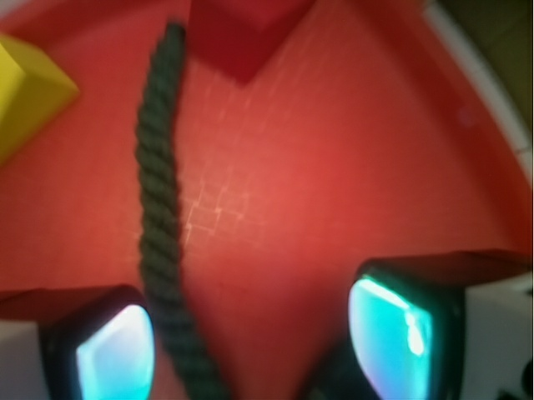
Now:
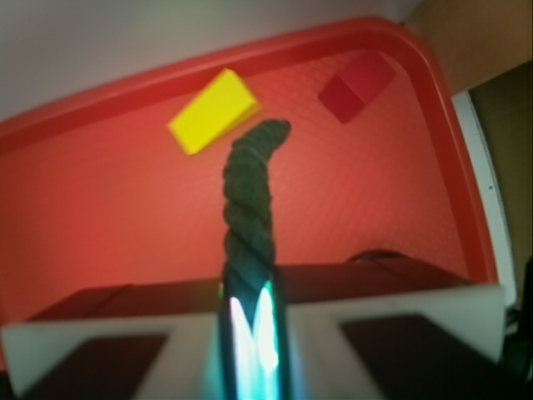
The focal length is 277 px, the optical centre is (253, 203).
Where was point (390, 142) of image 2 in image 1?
[340, 104]
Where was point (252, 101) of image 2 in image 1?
[21, 70]
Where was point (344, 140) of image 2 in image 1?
[251, 115]
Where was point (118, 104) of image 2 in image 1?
out of view
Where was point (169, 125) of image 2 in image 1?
out of view
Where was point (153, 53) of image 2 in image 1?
out of view
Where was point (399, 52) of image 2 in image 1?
out of view
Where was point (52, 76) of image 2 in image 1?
out of view
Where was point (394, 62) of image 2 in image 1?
out of view
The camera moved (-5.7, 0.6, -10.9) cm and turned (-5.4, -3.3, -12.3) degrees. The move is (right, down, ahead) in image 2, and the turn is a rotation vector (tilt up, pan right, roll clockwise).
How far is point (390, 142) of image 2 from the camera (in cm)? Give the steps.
Match in image 1: (340, 104)
Lens distortion: small
Without the rotation = (340, 104) rotated by (5.4, 3.3, 12.3) degrees = (385, 95)
Shift in y = 95 - 142 = -47 px
Pixels from centre = 95 - 203 = -108 px
Depth = (focal length × move down - pixels from centre × move ahead) / shift = (277 × 0.6 - (-108) × (-10.9)) / (-47) = (166.2 - 1177.2) / (-47) = -1011 / (-47) = 21.5 cm
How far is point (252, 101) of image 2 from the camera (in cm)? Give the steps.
Match in image 1: (21, 70)
Lens distortion: too large to triangulate
Depth by eye ≈ 18.7 cm
